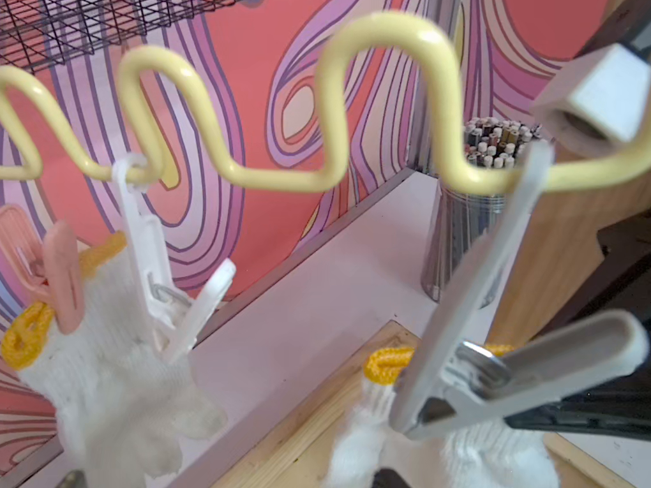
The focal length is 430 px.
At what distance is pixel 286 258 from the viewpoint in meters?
0.626

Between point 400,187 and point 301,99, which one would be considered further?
point 400,187

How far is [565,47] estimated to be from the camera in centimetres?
60.2

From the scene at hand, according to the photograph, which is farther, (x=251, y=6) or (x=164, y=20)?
(x=251, y=6)

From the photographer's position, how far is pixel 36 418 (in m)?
0.401

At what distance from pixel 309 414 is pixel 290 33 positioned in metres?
0.377

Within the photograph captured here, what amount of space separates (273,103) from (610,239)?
14.48 inches

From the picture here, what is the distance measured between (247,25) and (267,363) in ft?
1.125

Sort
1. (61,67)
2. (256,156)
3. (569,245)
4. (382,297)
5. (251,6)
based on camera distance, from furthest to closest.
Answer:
(382,297) → (256,156) → (251,6) → (61,67) → (569,245)

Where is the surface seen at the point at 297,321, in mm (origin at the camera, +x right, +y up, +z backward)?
(-40, -90, -530)

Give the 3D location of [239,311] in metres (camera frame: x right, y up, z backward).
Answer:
(-0.117, -0.083, -0.550)

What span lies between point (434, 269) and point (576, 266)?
0.828 feet

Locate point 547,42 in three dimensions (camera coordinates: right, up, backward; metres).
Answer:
(0.261, 0.234, -0.611)

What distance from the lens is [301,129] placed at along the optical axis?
0.555 metres

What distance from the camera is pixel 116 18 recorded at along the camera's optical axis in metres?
0.328

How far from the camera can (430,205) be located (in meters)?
0.688

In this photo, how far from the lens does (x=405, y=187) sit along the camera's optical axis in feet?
2.367

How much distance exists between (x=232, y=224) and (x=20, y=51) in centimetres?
29.0

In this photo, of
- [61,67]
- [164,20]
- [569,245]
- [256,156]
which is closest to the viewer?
[569,245]

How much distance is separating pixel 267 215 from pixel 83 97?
0.917 ft

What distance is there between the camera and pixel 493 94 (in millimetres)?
682

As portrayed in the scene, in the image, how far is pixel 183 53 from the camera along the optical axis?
39.3 centimetres

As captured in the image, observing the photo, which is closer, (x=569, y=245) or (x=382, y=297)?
(x=569, y=245)
